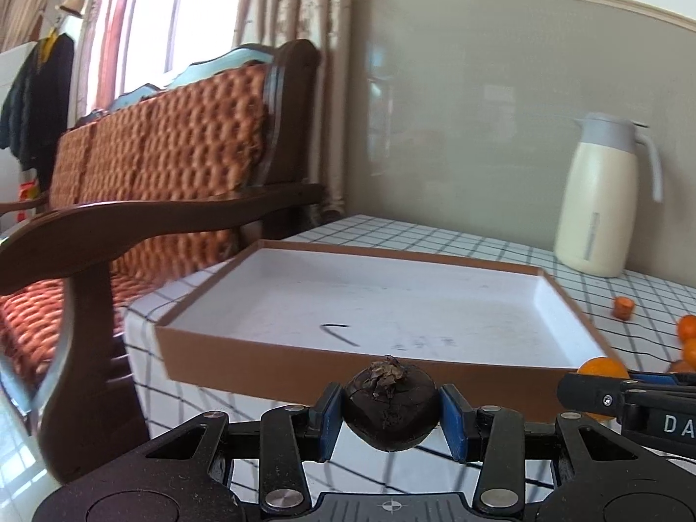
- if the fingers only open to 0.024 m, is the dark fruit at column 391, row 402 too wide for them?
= yes
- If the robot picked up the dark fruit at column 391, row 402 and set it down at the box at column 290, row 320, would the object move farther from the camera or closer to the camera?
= farther
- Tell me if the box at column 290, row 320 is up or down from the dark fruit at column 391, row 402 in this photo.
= up
